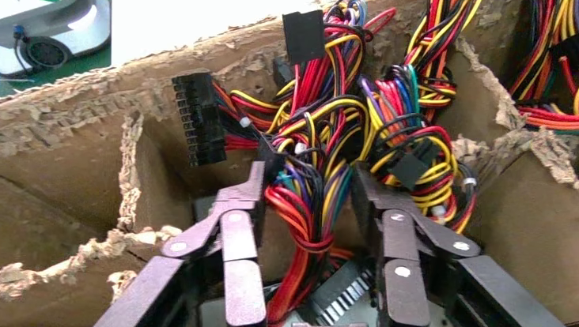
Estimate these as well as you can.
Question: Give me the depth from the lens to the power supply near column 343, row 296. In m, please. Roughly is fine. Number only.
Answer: 0.21

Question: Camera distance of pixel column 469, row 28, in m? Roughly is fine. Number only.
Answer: 0.21

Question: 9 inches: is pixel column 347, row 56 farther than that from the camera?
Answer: no

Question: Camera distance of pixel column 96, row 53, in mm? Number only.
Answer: 1698

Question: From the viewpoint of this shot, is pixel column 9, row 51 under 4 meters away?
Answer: yes

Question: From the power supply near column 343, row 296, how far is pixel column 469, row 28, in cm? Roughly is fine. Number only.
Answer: 18

